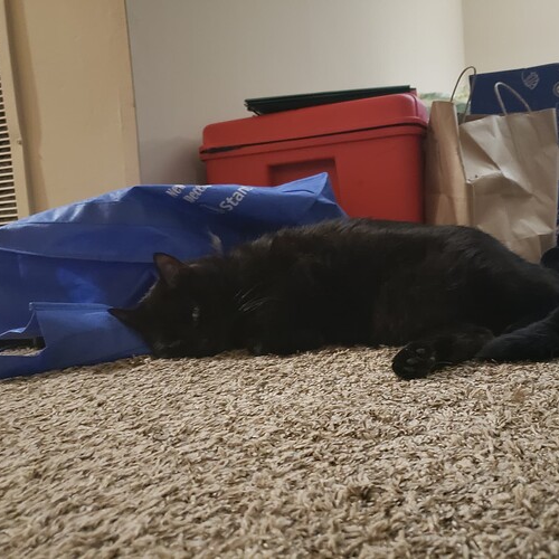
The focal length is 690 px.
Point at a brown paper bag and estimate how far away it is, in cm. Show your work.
Location: (494, 176)
Endpoints: (429, 114), (555, 231)
Apparent span = √((555 - 429)² + (231 - 114)²) = 172 px
Physical span ≈ 39.5 cm
Distance from the camera = focal length · physical span / apparent span = 690 · 39.5 / 172 = 158.5 cm
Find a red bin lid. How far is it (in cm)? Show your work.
Location: (315, 122)
Endpoints: (204, 138), (423, 106)
Apparent span = √((423 - 204)² + (138 - 106)²) = 221 px
Physical span ≈ 50.1 cm
Distance from the camera = focal length · physical span / apparent span = 690 · 50.1 / 221 = 156.4 cm
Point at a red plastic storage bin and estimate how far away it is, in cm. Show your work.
Location: (331, 148)
Endpoints: (204, 145), (423, 159)
Apparent span = √((423 - 204)² + (159 - 145)²) = 219 px
Physical span ≈ 49.9 cm
Distance from the camera = focal length · physical span / apparent span = 690 · 49.9 / 219 = 157.2 cm
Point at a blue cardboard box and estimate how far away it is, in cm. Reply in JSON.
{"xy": [538, 96], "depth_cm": 200.6}
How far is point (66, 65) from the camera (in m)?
1.600
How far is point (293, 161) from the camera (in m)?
1.623
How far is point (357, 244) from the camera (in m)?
1.201
